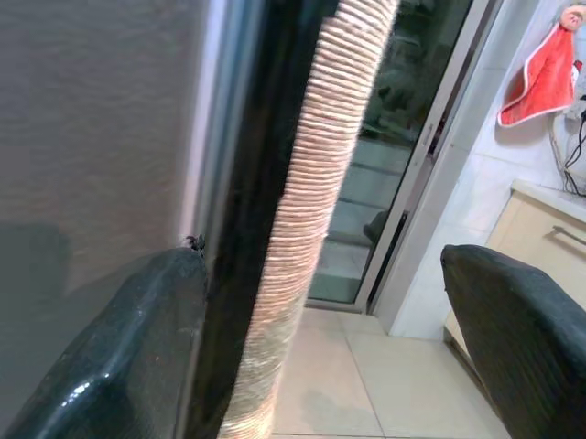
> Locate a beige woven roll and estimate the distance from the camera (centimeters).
(310, 229), 11 centimeters
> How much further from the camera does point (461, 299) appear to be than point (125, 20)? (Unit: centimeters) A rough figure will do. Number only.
2
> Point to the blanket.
No blanket in view
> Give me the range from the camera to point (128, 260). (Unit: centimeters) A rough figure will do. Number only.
10
